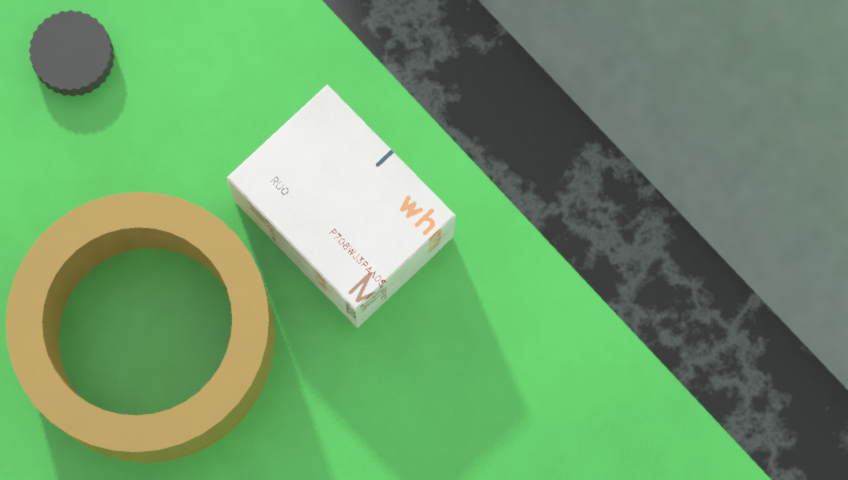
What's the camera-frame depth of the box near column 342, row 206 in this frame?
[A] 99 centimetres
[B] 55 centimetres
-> A
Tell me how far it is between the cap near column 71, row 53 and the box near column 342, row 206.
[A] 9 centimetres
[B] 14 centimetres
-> B
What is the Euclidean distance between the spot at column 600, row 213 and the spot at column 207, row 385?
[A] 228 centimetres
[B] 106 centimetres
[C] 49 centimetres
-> B
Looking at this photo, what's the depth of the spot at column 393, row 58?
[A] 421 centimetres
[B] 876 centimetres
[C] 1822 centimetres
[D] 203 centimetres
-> D
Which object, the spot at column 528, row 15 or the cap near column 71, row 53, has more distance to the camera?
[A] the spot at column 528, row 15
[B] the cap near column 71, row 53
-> A
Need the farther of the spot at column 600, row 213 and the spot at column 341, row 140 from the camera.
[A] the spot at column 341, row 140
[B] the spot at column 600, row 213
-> B
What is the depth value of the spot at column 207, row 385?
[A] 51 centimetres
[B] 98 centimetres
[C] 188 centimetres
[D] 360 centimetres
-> B
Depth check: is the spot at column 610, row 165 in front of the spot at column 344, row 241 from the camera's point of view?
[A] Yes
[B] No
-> B
